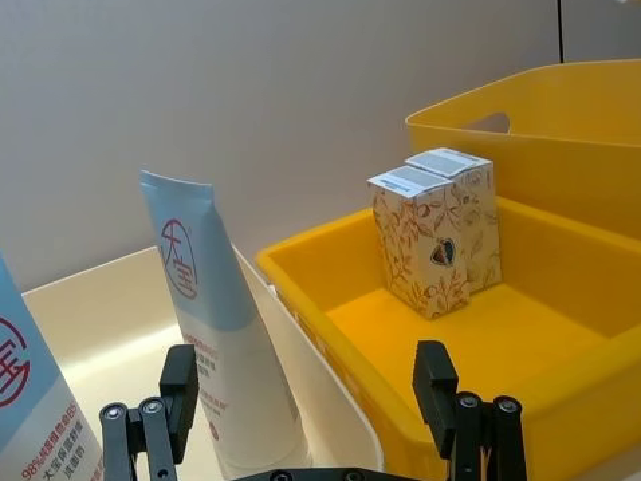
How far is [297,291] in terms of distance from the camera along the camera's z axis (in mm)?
338

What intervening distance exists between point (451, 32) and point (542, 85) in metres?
0.113

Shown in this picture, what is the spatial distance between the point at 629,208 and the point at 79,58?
1.297 feet

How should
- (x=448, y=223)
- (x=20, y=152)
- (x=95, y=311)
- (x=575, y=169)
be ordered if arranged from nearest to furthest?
(x=575, y=169), (x=448, y=223), (x=20, y=152), (x=95, y=311)

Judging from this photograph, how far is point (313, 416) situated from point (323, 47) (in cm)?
32.8

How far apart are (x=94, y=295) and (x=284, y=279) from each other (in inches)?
7.52

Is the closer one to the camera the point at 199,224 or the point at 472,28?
the point at 199,224

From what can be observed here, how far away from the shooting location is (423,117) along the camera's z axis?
0.504 metres

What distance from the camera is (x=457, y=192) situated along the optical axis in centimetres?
37.1

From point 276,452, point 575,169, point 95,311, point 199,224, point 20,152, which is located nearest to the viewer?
point 199,224

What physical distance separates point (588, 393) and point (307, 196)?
338 mm

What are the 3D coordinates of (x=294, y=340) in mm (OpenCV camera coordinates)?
(-15, 56, 291)

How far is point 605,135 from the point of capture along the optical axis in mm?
533

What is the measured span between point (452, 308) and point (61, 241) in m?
0.321

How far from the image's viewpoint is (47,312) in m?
0.429

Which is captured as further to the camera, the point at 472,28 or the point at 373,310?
the point at 472,28

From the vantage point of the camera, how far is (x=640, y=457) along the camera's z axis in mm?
256

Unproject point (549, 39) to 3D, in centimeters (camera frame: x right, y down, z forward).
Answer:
(24.0, -21.1, 57.7)

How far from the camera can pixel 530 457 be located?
0.225m

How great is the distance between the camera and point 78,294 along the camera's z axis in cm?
43.6

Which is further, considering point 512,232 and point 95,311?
point 95,311

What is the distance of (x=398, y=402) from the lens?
22.5 centimetres

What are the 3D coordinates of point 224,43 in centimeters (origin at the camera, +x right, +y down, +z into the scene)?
(-8.1, -16.5, 44.3)
